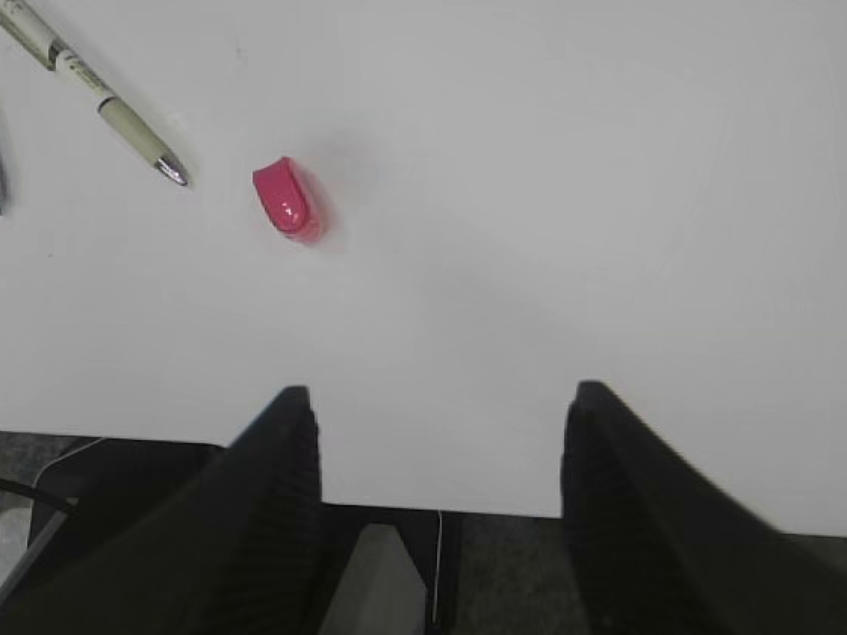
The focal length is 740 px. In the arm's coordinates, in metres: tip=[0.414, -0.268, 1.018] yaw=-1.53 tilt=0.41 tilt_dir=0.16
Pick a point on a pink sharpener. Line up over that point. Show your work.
Pink sharpener: pixel (292, 209)
Going straight down, the gripper lands at: (455, 293)
Error right in the image ≈ -0.071 m
Error up in the image ≈ 0.040 m
Image right, in the arm's axes = (cos(yaw), sin(yaw)) = (cos(-1.53), sin(-1.53)) = (0.041, -0.999)
Image up, in the arm's axes = (-sin(yaw), cos(yaw)) = (0.999, 0.041)
Move = error right × image right + error up × image up = -0.071 × (0.041, -0.999) + 0.040 × (0.999, 0.041) = (0.037, 0.073) m
Target = tip + move = (0.414, -0.268) + (0.037, 0.073) = (0.451, -0.195) m
Length of the move = √(0.037² + 0.073²) = 0.082 m
Already lined up (within 0.02 m)? 0.082 ≥ 0.02, so no
